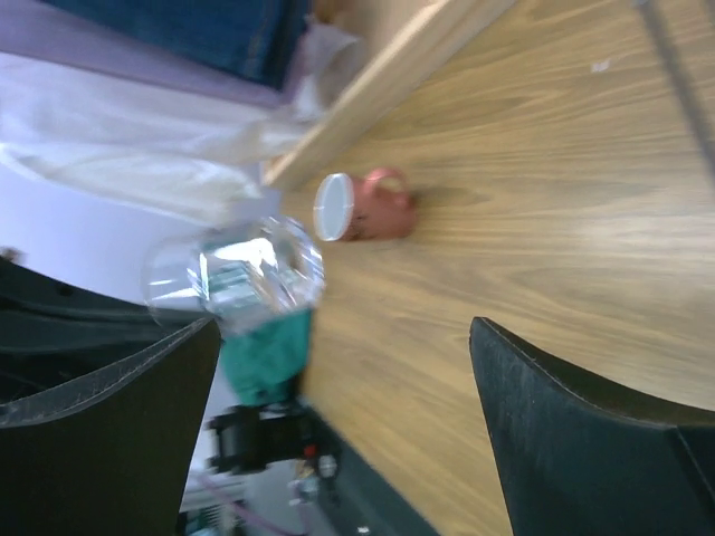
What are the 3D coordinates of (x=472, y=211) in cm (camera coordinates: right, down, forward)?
(10.1, -5.3, 39.8)

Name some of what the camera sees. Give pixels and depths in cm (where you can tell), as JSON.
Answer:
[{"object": "glass", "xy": [237, 275]}, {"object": "pinkish mug", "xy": [363, 207], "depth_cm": 42.0}]

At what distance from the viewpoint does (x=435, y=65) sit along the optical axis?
44.6 centimetres

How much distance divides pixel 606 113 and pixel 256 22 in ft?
1.028

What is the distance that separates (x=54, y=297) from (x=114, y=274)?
59.5cm

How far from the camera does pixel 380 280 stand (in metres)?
0.521

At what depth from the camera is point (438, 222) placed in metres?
0.437

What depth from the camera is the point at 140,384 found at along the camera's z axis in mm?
96

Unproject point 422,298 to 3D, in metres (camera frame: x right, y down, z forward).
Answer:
(0.064, 0.029, 0.452)

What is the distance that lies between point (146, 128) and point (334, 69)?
0.255 metres

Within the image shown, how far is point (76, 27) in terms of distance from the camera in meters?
0.393

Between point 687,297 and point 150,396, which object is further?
point 687,297

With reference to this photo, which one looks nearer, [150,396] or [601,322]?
[150,396]

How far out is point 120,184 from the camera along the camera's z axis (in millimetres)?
492

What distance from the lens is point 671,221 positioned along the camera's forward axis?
25.5 centimetres

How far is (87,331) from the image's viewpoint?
0.695ft

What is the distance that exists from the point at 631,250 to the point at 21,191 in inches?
31.92

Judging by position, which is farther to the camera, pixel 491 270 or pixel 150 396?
pixel 491 270
